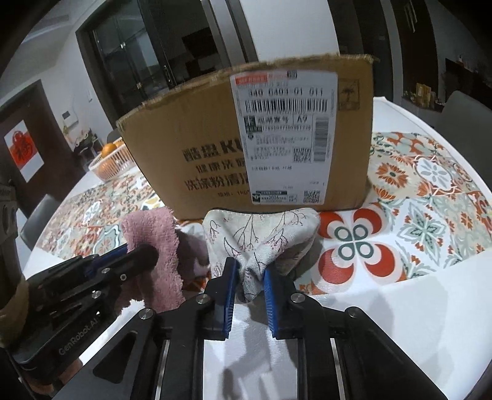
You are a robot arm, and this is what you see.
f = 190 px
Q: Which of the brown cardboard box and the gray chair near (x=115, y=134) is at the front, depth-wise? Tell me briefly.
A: The brown cardboard box is closer to the camera.
